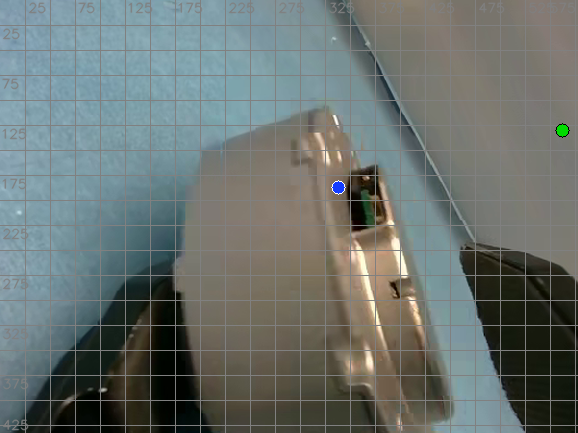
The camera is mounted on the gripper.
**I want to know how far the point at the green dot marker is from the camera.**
0.432 m.

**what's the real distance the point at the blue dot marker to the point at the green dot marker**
0.444 m.

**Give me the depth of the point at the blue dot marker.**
0.085 m.

